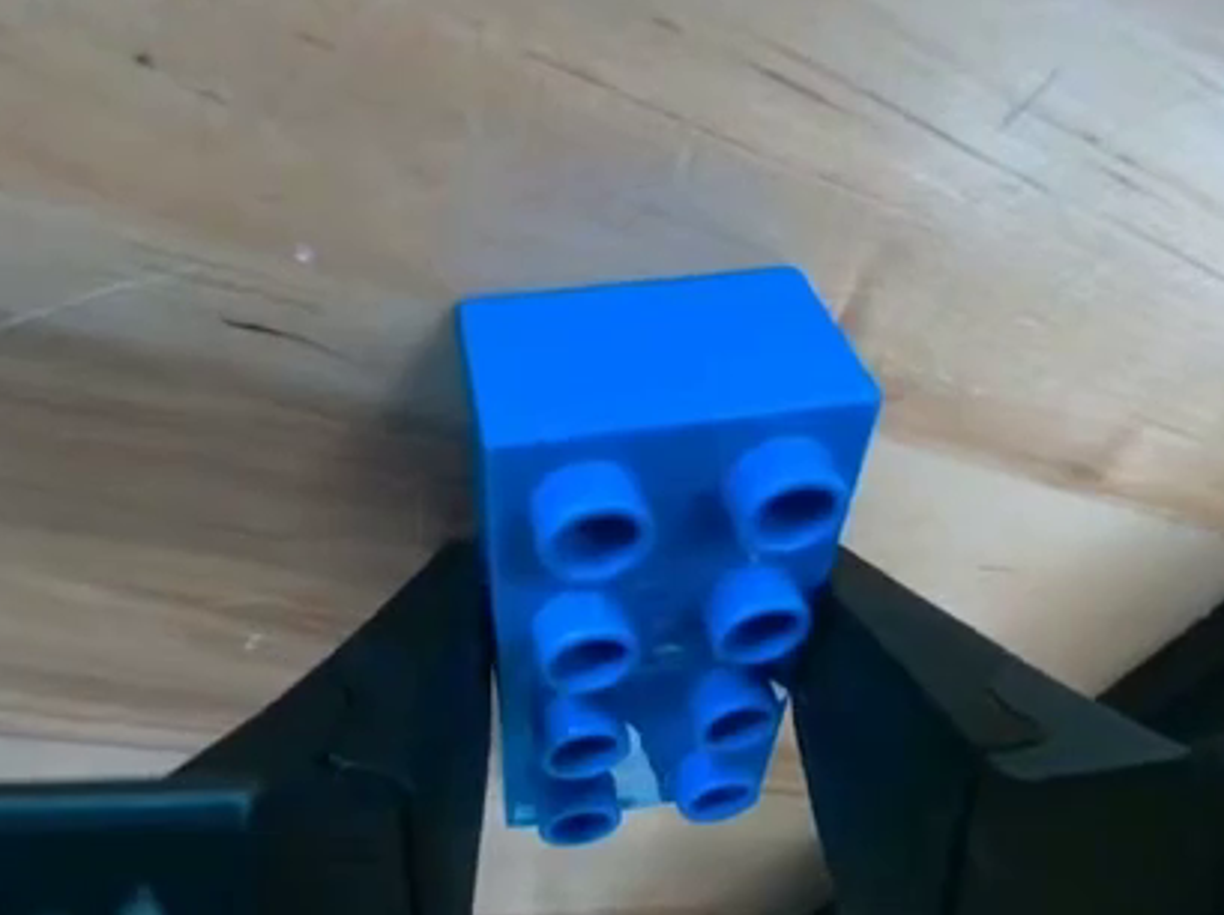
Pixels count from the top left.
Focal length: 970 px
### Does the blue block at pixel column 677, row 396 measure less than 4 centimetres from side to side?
yes

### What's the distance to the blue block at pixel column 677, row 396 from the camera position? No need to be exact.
about 7 centimetres

